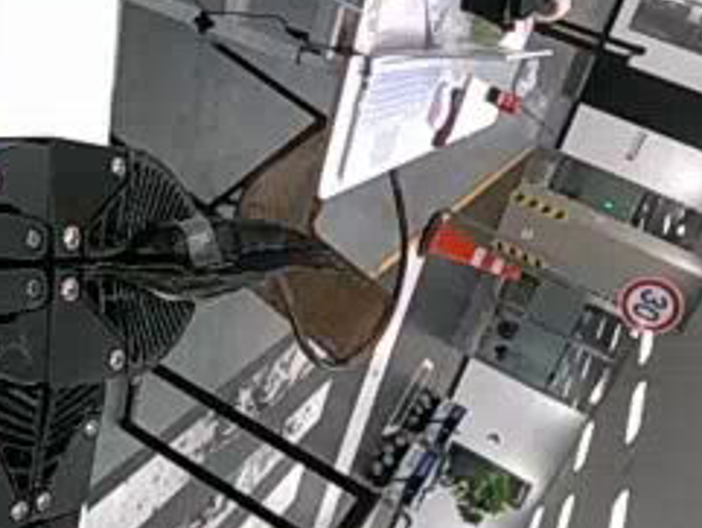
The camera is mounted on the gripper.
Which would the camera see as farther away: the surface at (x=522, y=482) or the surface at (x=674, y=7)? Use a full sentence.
Ranking the surface at (x=522, y=482) and the surface at (x=674, y=7) by depth, the farther comes out as the surface at (x=522, y=482).
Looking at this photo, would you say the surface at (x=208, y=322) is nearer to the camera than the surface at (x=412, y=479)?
yes
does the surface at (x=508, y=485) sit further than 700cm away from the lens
yes
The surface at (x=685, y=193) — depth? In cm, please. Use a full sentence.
The z-distance from the camera to the surface at (x=685, y=193) is 792cm.
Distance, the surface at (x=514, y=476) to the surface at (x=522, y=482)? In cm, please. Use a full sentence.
The direct distance between the surface at (x=514, y=476) and the surface at (x=522, y=482) works out to 15cm.
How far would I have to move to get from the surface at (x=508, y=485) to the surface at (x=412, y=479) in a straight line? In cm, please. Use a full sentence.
Going straight from the surface at (x=508, y=485) to the surface at (x=412, y=479) covers 188cm.
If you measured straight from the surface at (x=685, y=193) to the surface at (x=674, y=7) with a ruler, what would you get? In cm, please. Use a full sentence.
The surface at (x=685, y=193) and the surface at (x=674, y=7) sit about 233cm from each other.
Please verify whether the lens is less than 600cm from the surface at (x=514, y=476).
no
